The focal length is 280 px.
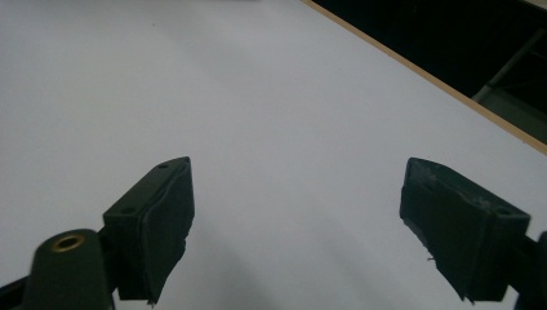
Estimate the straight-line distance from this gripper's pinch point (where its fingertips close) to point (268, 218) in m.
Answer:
0.06

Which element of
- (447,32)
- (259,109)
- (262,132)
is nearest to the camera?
(262,132)

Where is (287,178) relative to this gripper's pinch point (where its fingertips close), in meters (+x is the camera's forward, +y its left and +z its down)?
(0.075, -0.001, 0.009)

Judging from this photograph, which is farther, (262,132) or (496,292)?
(262,132)

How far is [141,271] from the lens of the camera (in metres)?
0.06

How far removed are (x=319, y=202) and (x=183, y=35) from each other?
22.3cm

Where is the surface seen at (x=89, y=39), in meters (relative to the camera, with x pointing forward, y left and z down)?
(0.238, 0.157, -0.099)

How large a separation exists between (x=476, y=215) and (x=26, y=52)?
0.927 feet

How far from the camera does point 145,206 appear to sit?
0.07 metres

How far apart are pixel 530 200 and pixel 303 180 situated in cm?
21.8

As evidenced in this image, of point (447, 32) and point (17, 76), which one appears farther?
point (447, 32)

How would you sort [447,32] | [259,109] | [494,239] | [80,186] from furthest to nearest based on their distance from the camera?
[447,32], [259,109], [80,186], [494,239]

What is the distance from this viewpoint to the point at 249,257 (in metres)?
0.14

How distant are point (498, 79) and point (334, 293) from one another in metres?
1.65

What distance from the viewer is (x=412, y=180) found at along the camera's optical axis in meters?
0.09

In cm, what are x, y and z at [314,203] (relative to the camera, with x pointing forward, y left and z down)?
(17.9, -2.6, 3.1)

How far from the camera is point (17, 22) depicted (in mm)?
227

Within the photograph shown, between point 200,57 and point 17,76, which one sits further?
point 200,57

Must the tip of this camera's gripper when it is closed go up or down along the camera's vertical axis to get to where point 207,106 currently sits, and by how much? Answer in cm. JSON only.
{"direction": "up", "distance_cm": 4.4}

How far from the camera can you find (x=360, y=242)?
6.59 inches

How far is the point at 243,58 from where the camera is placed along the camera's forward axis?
0.940 ft

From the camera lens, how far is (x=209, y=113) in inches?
8.38

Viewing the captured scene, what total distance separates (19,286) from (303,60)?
0.31 m

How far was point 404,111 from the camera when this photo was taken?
11.88 inches

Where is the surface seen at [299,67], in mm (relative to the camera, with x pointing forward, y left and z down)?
(307, -30, -95)

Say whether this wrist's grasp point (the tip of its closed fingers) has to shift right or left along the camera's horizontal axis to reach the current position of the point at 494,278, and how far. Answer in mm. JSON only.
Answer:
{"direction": "right", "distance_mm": 42}

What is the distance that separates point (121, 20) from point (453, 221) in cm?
32.2
